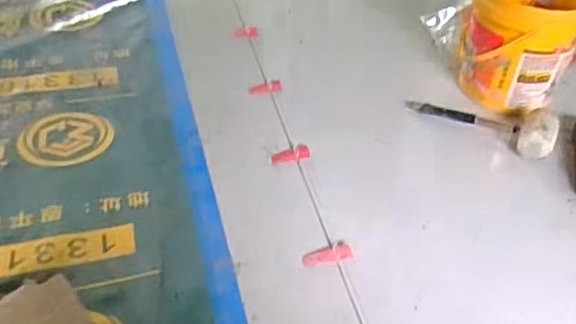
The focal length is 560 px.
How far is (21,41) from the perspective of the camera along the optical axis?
139.4 cm

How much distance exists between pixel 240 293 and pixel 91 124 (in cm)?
52.1

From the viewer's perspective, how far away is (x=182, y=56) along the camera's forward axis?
1.322m

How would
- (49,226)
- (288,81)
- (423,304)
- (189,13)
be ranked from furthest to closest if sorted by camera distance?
1. (189,13)
2. (288,81)
3. (49,226)
4. (423,304)

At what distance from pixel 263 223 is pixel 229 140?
0.768 feet

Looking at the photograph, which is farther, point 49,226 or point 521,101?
point 521,101

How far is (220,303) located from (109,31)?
0.857 meters

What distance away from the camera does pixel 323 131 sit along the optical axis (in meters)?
1.172

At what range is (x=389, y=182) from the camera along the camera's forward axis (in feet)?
3.374

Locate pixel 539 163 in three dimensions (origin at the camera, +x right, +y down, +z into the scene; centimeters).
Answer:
(49.7, 0.4, 107.3)

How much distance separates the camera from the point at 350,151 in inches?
44.06

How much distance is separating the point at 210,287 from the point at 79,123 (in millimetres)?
501

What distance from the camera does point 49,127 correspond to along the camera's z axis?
114.5cm

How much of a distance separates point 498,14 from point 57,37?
1005 millimetres

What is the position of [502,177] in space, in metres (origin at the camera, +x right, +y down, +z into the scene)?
(0.404, 0.029, 1.025)

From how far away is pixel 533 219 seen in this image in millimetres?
926

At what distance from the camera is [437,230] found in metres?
0.917

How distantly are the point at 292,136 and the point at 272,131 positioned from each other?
4.1 centimetres

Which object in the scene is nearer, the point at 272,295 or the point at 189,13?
the point at 272,295

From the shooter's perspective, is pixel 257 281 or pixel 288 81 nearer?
pixel 257 281

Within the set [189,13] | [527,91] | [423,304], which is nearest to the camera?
[423,304]

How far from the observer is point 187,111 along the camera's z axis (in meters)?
1.187

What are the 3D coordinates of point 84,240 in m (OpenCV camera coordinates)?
(-0.327, 0.131, 0.925)
